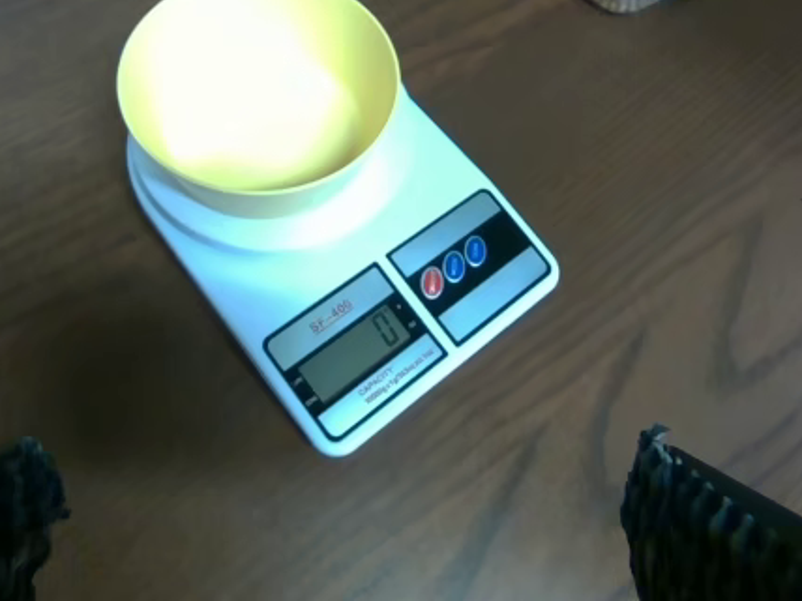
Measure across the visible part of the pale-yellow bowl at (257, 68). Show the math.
Physical size ≈ 11.2 cm
Edges: (162, 1), (355, 164)
Size in the image = √((355 - 162)² + (164 - 1)²) = 253 px
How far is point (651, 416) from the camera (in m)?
0.294
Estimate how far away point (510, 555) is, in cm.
26.3
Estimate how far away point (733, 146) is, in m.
0.369
